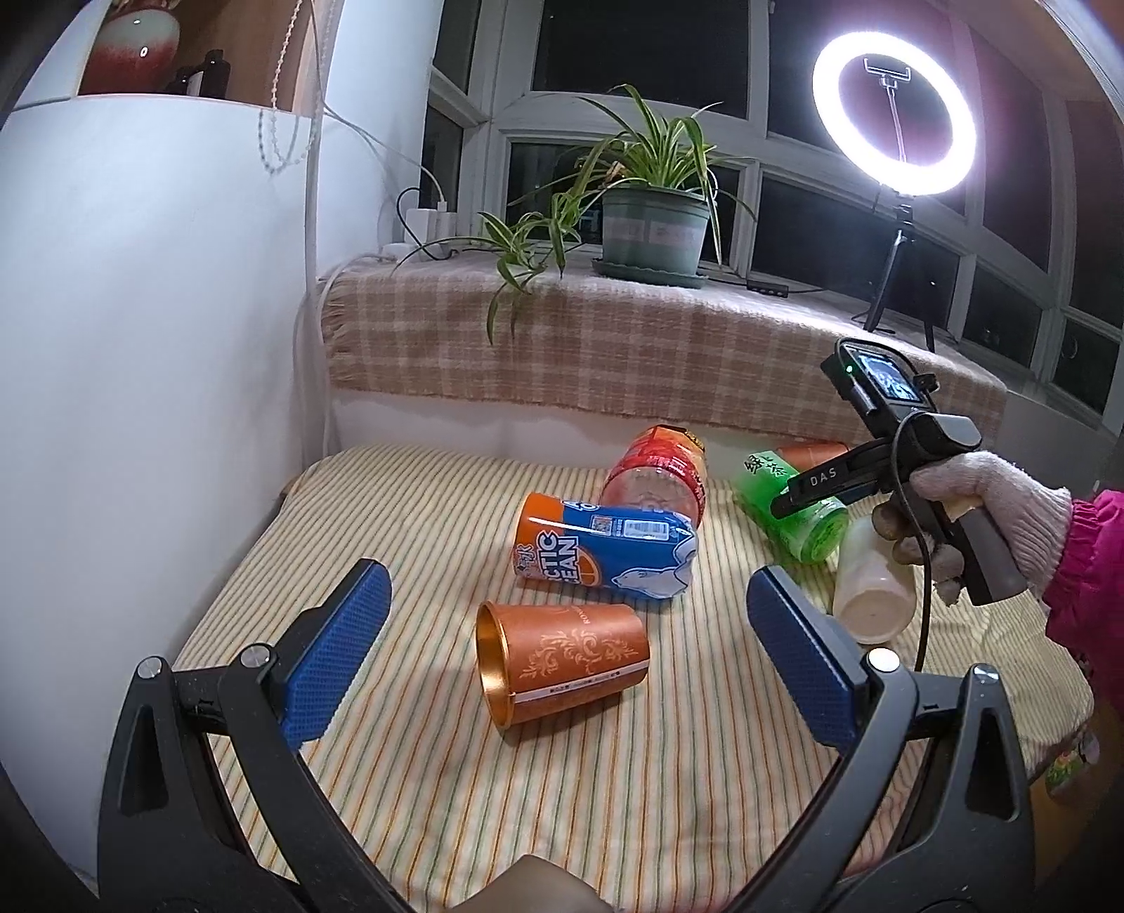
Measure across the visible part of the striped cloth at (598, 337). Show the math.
True size: about 13.8 cm
Edges: (591, 411), (605, 278)
Size in pixels = sqrt((605 - 591)^2 + (411 - 278)^2) = 134 px
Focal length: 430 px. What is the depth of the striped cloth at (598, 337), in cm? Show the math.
Depth = focal length * true size / size in pixels = 430 * 13.8 / 134 = 44.3 cm
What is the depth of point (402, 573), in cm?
30.6
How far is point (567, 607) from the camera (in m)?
0.22
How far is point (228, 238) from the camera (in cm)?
26.6
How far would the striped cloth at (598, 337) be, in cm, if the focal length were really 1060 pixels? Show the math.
Depth = focal length * true size / size in pixels = 1060 * 13.8 / 134 = 109.2 cm
